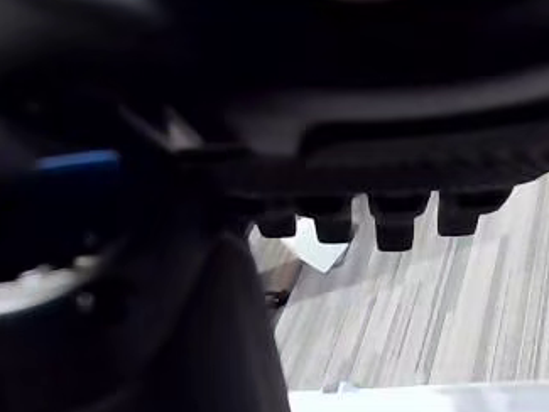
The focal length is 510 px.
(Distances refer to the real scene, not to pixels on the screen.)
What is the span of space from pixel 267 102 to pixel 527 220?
0.94 meters

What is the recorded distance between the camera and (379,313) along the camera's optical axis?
3.489 ft

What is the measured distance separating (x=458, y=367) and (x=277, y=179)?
0.86 meters

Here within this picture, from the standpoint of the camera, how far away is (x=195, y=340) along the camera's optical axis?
68 millimetres

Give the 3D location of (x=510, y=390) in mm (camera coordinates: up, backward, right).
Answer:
(-47, -120, 60)

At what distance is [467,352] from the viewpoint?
82.1 cm

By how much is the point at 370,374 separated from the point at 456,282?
0.25 m

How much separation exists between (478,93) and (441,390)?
0.375 ft

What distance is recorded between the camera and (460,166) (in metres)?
0.07

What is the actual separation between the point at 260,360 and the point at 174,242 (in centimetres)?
2.6

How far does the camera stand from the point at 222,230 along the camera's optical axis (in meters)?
0.07

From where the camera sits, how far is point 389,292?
1.07 meters

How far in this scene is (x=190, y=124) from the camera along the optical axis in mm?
63

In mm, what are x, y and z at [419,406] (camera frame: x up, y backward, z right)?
(-57, -137, 41)

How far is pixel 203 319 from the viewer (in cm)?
6.9

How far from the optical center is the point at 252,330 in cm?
7.7

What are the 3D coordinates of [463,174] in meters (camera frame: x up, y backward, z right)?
(0.004, -0.067, 0.025)

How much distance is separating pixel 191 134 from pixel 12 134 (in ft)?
0.07
